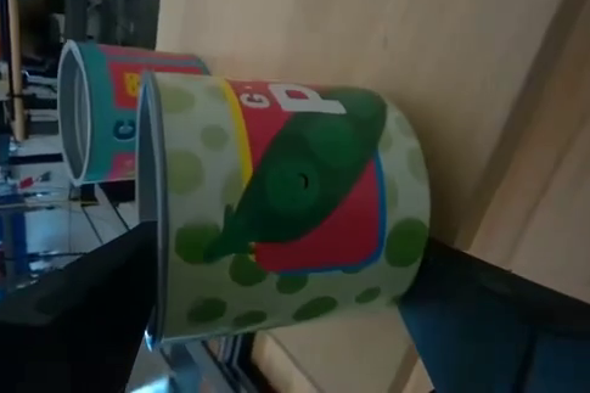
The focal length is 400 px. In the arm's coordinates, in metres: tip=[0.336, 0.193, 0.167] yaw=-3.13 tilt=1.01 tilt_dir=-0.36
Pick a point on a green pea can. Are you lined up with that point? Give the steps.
Green pea can: pixel (277, 209)
Where the gripper would land if it went straight down: (541, 204)
Gap right in the picture ≈ 0.025 m, after correcting for the viewing angle (in raw pixels, the point is left of the landing spot)
Gap up in the picture ≈ 0.014 m
Picture right, in the arm's axes = (cos(yaw), sin(yaw)) = (cos(-3.13), sin(-3.13)) = (-1.000, -0.012)
Picture up, in the arm's axes = (-sin(yaw), cos(yaw)) = (0.012, -1.000)
Move = gap right × picture right + gap up × picture up = 0.025 × (-1.000, -0.012) + 0.014 × (0.012, -1.000) = (-0.025, -0.014) m
Goal = tip + move = (0.336, 0.193) + (-0.025, -0.014) = (0.311, 0.179) m
Distance to move = √((-0.025)² + (-0.014)²) = 0.029 m
Lined up (within 0.02 m)? 0.029 ≥ 0.02, so no
